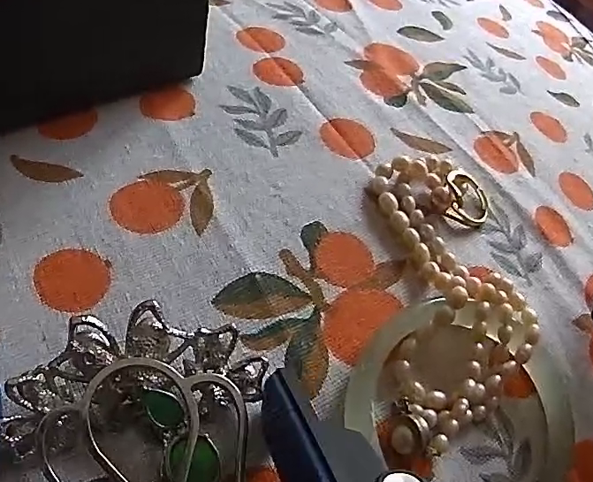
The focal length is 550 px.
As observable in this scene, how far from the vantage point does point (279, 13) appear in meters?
0.25

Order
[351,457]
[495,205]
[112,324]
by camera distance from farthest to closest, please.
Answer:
[495,205] > [112,324] > [351,457]

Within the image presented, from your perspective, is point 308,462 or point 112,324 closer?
point 308,462

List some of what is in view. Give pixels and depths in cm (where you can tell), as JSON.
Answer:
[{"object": "pearl necklace", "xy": [453, 316]}, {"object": "black open box", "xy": [16, 28], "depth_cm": 13.6}, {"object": "pale jade bangle", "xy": [551, 422]}]

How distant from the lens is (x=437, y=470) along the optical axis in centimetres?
12.8

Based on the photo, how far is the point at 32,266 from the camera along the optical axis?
0.14 meters

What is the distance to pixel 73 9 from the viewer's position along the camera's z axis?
144 mm

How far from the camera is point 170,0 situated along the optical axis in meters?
0.16

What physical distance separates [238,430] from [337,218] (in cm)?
7.5

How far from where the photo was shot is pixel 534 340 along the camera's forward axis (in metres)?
0.15

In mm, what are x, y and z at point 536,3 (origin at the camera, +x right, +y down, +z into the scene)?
(189, -167, 348)

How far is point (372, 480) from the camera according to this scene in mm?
84

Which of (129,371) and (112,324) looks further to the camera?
(112,324)

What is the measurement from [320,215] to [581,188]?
0.428 feet

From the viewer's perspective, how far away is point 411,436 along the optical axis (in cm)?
12.9

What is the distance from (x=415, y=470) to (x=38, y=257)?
11.6 cm

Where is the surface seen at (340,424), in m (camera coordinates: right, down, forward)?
(0.013, 0.045, 0.130)
